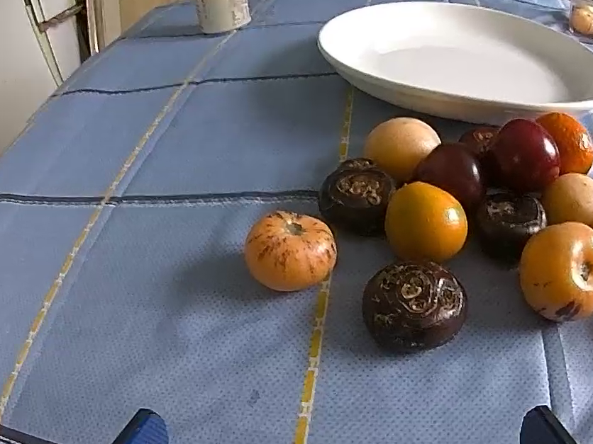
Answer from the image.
Q1. The dark carved fruit at (x=412, y=302) or the white plate: which one is farther away from the camera?
A1. the white plate

Q2. How wide is the dark carved fruit at (x=412, y=302), for grasping purposes? No need to be exact.
A2. 43 mm

